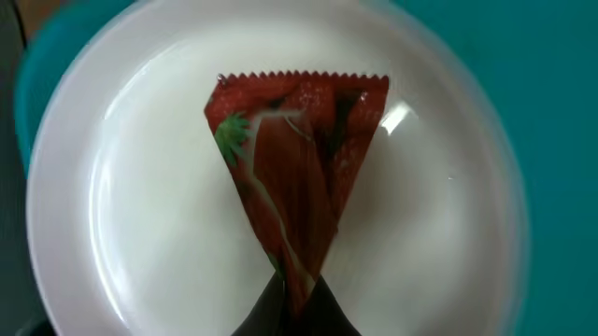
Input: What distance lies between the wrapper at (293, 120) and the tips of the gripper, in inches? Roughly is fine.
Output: Estimated at 2 in.
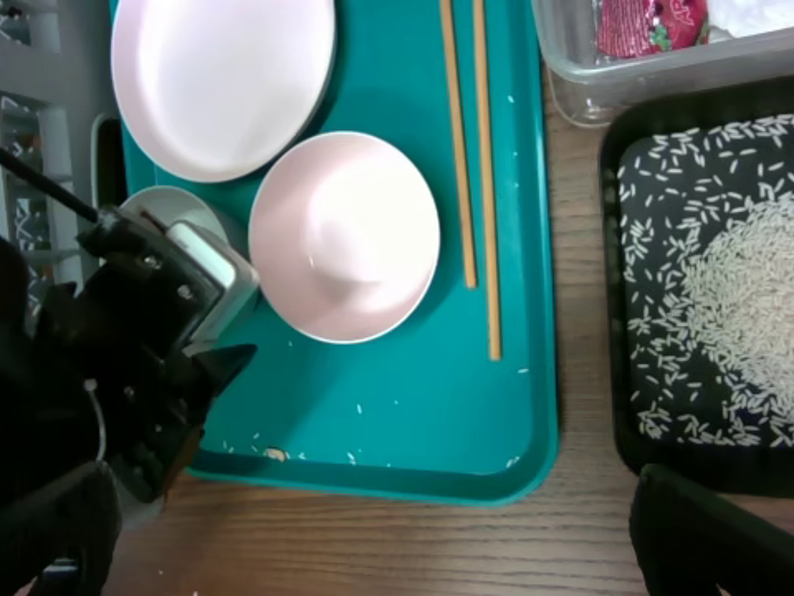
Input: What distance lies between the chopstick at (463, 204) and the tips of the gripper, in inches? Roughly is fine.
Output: Estimated at 10 in.
